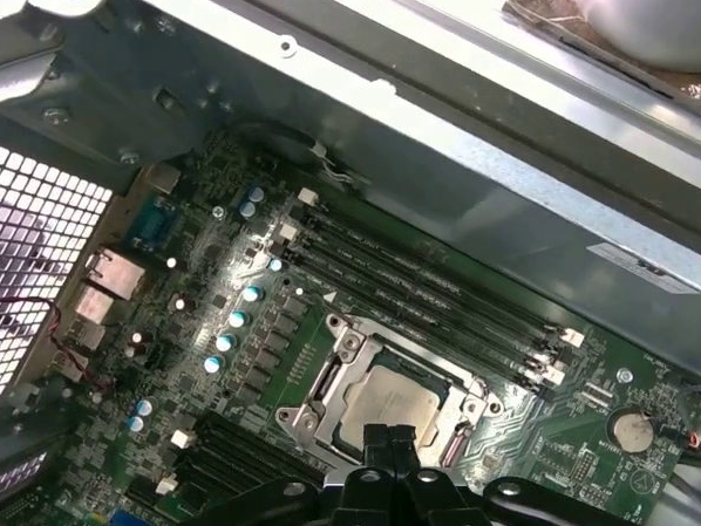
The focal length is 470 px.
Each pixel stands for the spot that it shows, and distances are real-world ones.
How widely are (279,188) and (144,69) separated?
108mm

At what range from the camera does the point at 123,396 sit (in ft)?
0.802

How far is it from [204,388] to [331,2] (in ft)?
0.666

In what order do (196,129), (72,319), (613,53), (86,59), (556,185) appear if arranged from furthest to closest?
(613,53), (72,319), (196,129), (86,59), (556,185)

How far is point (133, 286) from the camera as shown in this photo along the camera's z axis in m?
0.219

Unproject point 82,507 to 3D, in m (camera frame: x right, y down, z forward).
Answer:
(-0.139, 0.127, 0.240)

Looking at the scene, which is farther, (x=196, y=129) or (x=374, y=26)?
(x=196, y=129)

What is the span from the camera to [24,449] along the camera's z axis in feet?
0.705

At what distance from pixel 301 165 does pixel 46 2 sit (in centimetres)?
14.6

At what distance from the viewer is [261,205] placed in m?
0.248

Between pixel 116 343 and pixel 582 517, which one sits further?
pixel 116 343

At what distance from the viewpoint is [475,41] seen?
274mm

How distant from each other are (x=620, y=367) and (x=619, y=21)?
0.187 m

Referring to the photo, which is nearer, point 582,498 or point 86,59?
point 86,59

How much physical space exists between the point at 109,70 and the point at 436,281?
0.170 metres

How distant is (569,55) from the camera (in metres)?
0.271

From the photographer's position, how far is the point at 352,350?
23.8cm

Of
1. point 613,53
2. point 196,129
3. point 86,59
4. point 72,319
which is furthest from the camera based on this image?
point 613,53

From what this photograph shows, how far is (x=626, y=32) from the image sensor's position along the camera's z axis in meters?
0.251

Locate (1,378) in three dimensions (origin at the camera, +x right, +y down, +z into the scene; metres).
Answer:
(-0.154, 0.051, 0.205)

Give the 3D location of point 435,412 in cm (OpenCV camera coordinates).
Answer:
(4.3, 7.5, 23.2)

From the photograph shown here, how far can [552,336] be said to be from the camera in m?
0.232

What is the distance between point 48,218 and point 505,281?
0.209 metres
